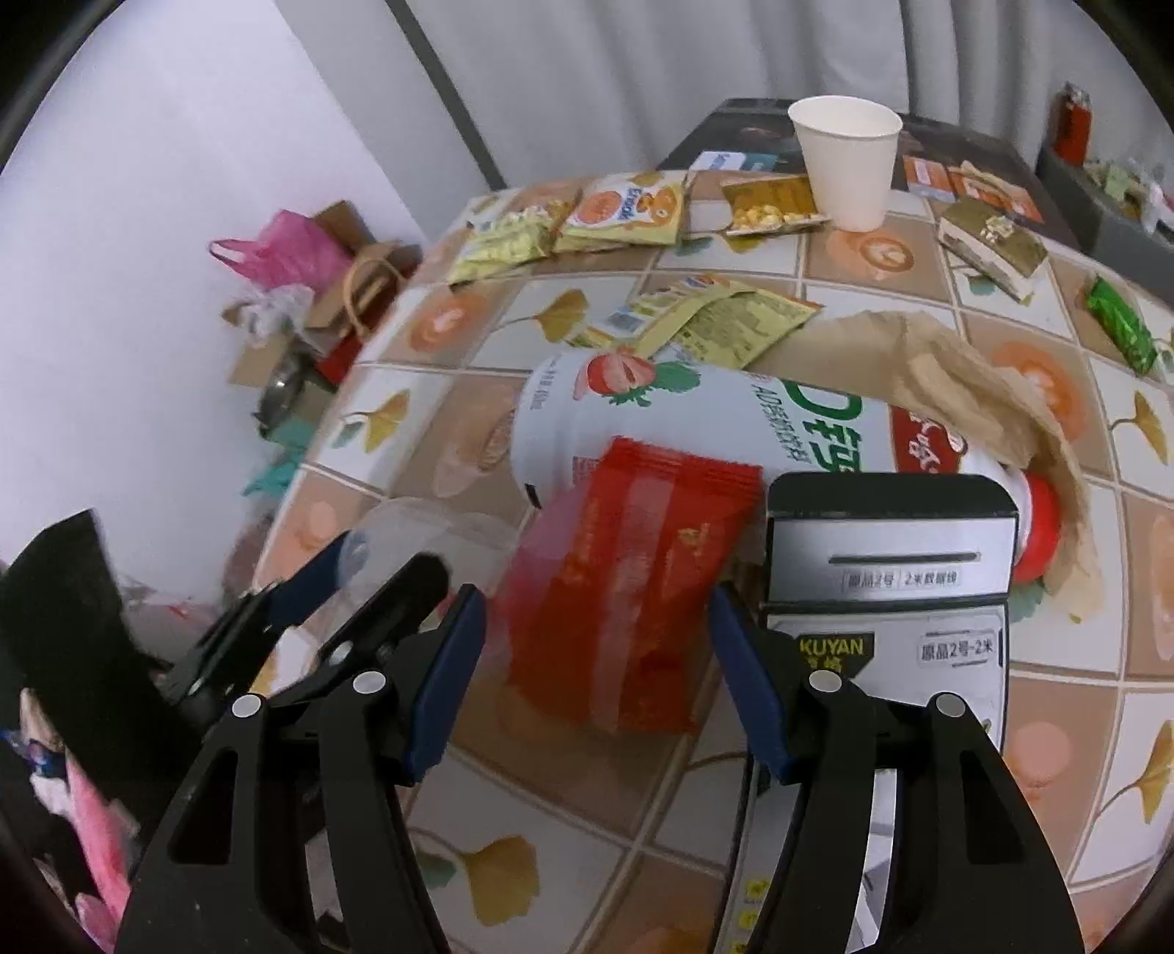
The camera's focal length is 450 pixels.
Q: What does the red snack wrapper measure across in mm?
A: 52
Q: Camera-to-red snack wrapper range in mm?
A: 114
